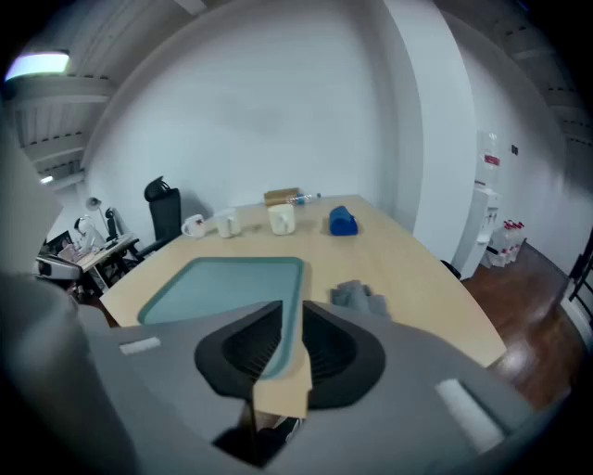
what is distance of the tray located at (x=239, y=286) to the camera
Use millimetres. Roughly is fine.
266 millimeters
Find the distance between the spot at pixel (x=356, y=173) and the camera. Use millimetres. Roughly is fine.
837 millimeters
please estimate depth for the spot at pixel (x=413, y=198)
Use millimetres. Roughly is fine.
681 millimeters
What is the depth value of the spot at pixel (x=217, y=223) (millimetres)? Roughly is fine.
482 millimeters
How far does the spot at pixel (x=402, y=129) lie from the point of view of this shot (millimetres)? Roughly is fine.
627 millimeters
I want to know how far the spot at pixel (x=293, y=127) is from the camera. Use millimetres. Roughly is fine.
761 millimeters
